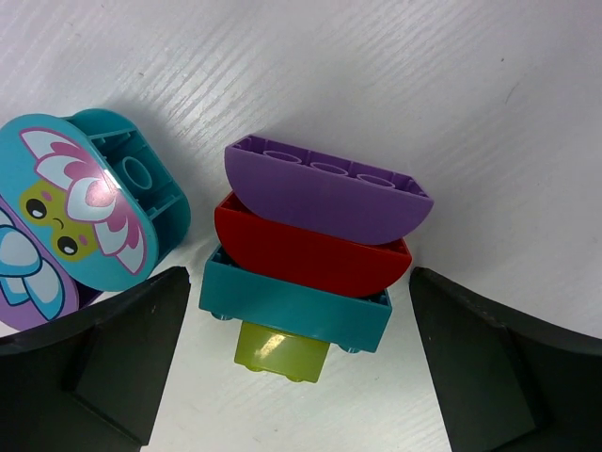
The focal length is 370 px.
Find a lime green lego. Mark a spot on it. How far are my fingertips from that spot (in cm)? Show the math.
Where the fingertips would meet: at (297, 276), depth ≈ 14.9 cm
Lime green lego: at (295, 357), depth ≈ 12.9 cm
Forward = object depth - fingertip depth = 12.9 - 14.9 = -2.0 cm
Right of the fingertips ≈ -0.1 cm
Down from the fingertips ≈ 2.6 cm
Straight-line distance = √(forward² + right² + down²) = √((-2.0)² + (-0.1)² + 2.6²) = 3.3 cm
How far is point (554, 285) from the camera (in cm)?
14.6
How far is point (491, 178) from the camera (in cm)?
13.3
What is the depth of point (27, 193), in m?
0.116
